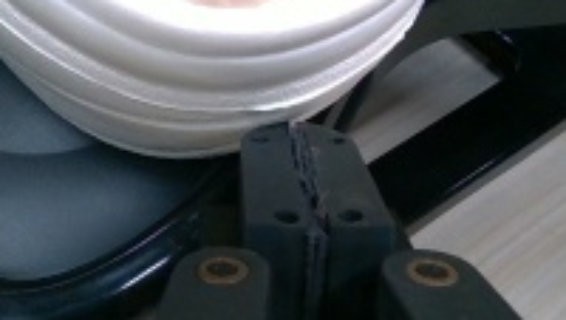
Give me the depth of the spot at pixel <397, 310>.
Looks like 6.7 centimeters.

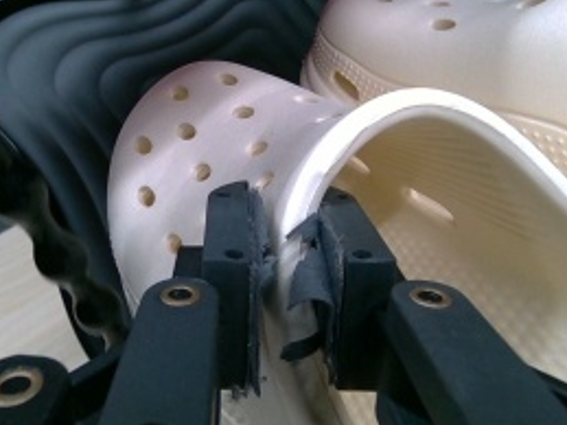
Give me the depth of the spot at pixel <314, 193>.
Looks like 9.1 centimeters.

